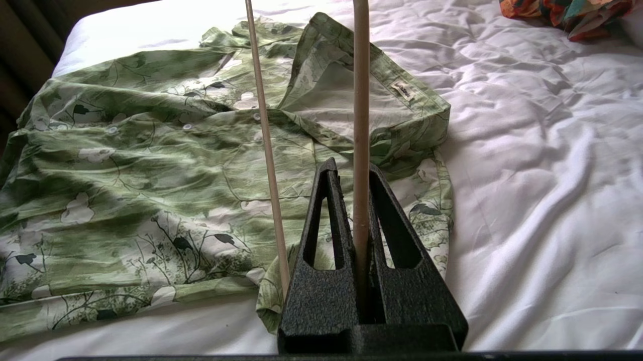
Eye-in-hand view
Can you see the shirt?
Yes.
